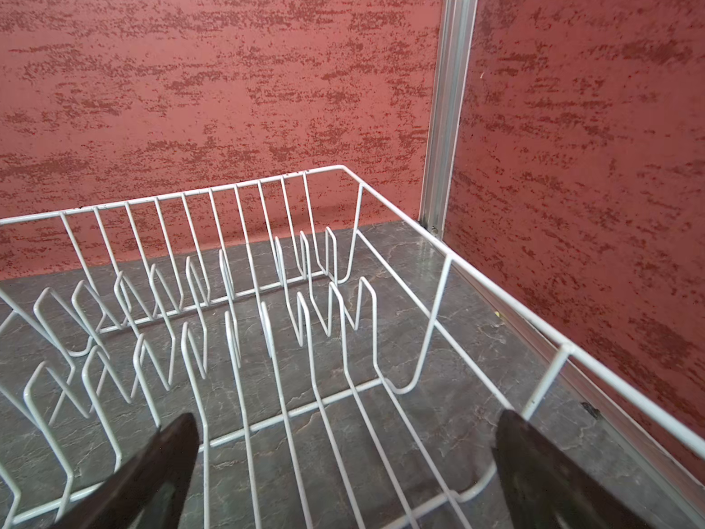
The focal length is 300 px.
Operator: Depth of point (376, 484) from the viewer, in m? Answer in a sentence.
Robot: It's about 0.198m away.
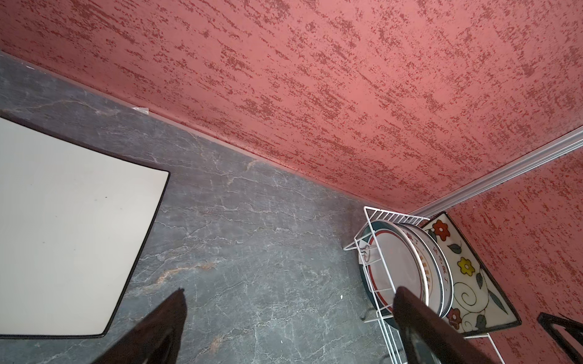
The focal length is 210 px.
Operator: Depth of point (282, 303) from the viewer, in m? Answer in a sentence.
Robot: It's about 0.374m away.
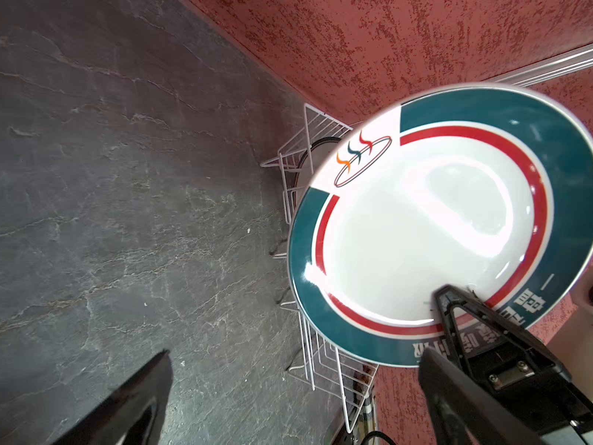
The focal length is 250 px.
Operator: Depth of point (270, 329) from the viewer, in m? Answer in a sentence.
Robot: It's about 0.410m away.
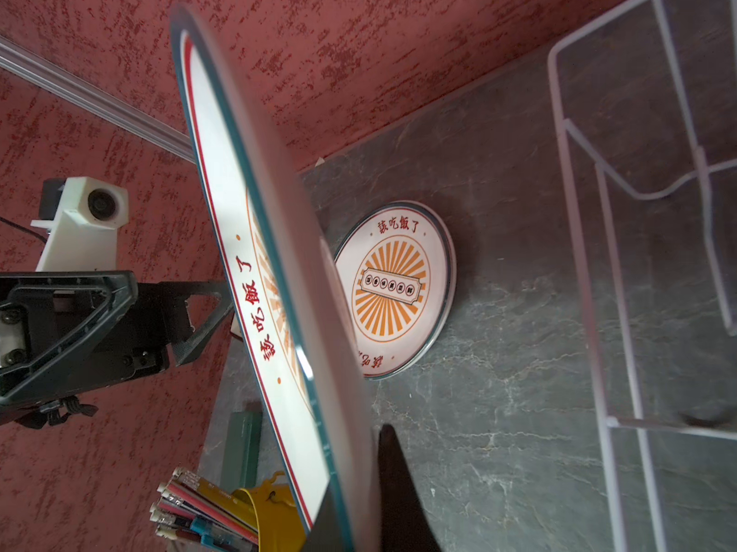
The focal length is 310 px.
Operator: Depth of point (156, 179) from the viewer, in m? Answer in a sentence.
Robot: It's about 0.646m away.
